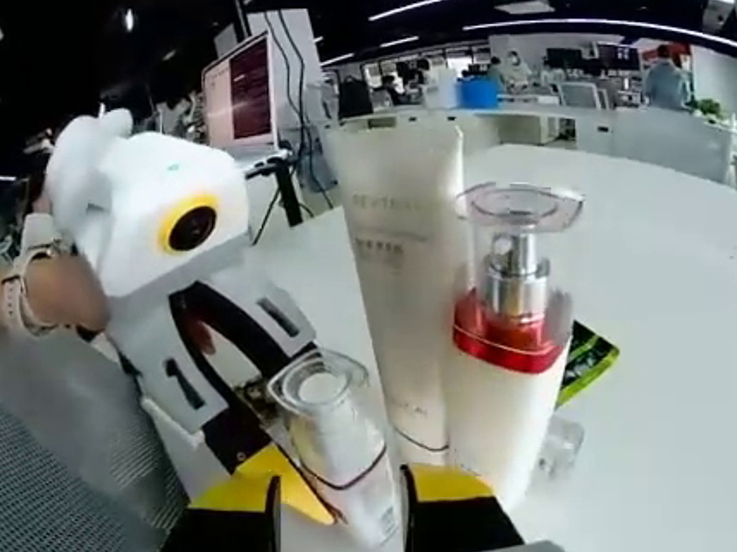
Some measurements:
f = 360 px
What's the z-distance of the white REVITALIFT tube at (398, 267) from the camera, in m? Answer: 0.135 m, roughly.
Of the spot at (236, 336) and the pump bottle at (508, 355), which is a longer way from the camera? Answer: the spot at (236, 336)
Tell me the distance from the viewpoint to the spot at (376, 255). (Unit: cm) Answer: It's 14.1 cm away.
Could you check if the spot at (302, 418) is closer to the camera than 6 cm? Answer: no
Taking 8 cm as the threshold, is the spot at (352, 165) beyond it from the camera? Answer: yes
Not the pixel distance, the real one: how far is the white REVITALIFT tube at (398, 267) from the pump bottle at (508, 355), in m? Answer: It's about 0.052 m.
